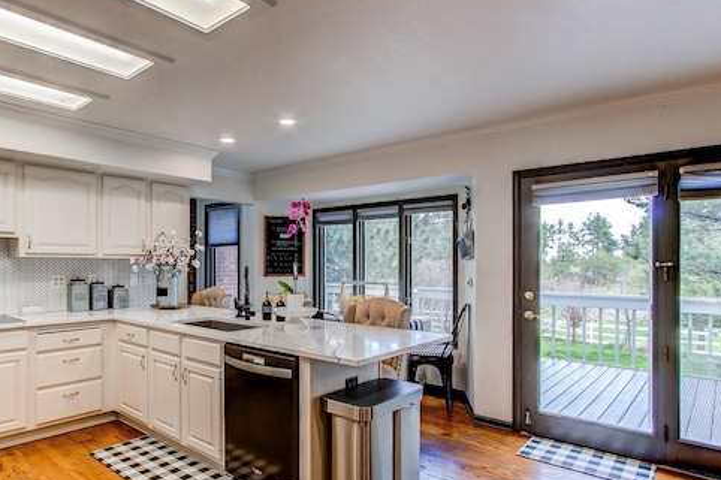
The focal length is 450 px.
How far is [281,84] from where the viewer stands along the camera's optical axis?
113 inches

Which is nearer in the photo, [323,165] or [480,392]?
[480,392]

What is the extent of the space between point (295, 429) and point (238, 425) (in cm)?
51

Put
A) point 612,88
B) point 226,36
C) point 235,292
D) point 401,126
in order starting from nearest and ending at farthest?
point 226,36
point 612,88
point 401,126
point 235,292

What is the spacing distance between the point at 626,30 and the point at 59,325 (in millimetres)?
4133

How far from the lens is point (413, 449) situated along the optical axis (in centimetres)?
246

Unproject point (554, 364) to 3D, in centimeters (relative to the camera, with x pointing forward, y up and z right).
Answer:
(369, -98, 151)

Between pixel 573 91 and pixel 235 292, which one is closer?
pixel 573 91

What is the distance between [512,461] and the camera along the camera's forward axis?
10.4ft

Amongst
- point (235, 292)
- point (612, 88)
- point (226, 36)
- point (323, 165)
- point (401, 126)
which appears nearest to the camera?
point (226, 36)

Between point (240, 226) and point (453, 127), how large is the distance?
3222 millimetres

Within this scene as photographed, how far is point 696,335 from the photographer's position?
3171mm

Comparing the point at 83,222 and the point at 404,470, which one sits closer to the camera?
the point at 404,470

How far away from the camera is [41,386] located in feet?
10.6

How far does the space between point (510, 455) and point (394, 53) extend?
2785 millimetres

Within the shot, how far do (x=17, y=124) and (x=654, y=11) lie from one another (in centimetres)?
402

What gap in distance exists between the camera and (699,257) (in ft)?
10.4

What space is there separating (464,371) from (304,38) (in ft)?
11.6

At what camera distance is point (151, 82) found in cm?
278

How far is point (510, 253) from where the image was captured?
151 inches

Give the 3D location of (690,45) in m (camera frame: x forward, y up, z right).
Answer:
(2.53, 1.00, 1.68)

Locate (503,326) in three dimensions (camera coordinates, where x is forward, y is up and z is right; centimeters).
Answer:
(384, -72, 117)

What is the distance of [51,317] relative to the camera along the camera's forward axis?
3520mm
